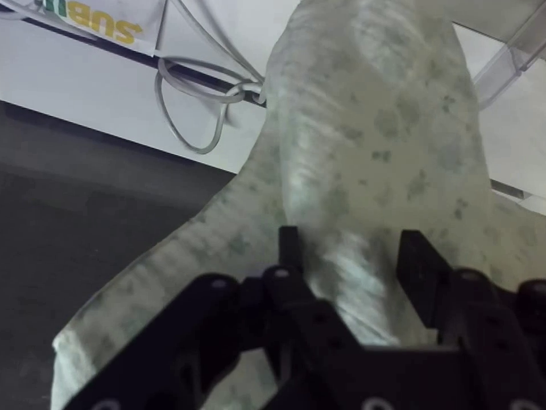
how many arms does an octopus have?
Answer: an octopus has eight arms.
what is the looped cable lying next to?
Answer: it's next to the pale patterned fabric, on the white surface.
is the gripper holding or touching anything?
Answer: it seems to be gripping a bunched-up part of the light fabric between its black fingers.
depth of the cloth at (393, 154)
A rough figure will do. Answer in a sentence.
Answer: Relative to the camera, the cloth at (393, 154) sits at a depth of 19cm.
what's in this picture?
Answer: a close-up from above of a black robot gripper at a pale, patterned piece of fabric, with a white surface, some looped cable and a dark area behind it.
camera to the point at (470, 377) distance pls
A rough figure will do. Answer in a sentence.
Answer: From the lens, the point at (470, 377) is about 9cm away.
